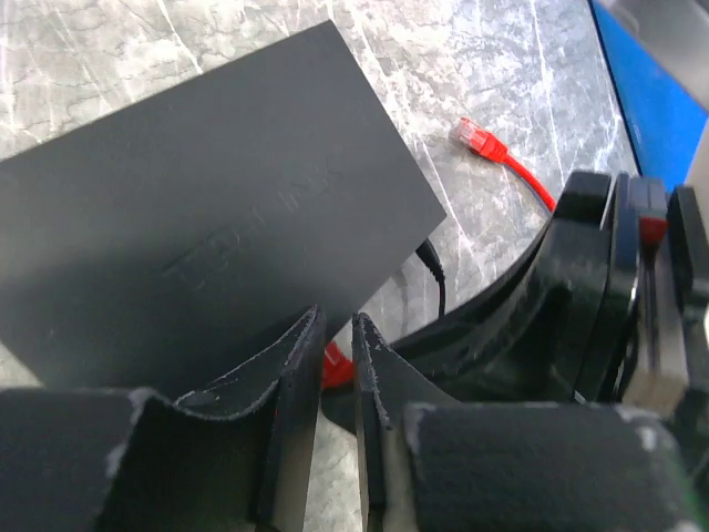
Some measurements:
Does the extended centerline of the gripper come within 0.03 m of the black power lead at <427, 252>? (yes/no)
No
